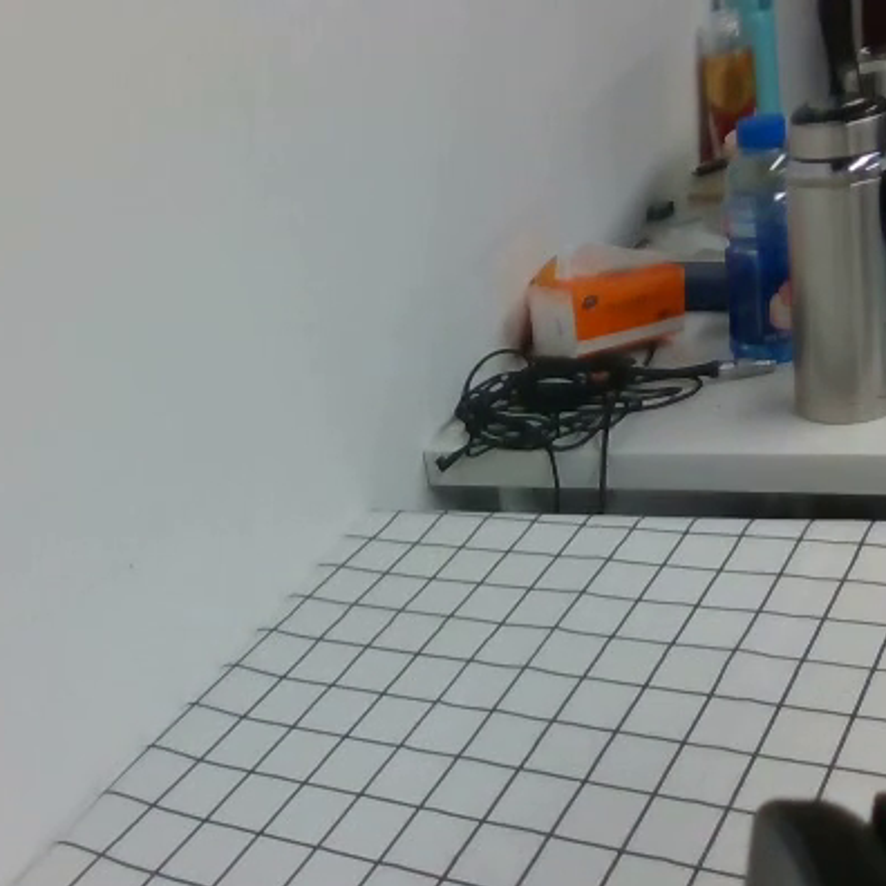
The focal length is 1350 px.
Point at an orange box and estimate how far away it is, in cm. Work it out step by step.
Location: (623, 307)
Edges: (532, 314), (682, 290)
Size in pixels = sqrt((682 - 532)^2 + (314 - 290)^2) = 152 px
Physical size: about 12.9 cm
Distance = focal length * physical size / size in pixels = 1350 * 12.9 / 152 = 114.6 cm
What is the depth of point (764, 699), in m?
0.795
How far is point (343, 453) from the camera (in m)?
1.027
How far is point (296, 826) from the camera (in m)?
0.760
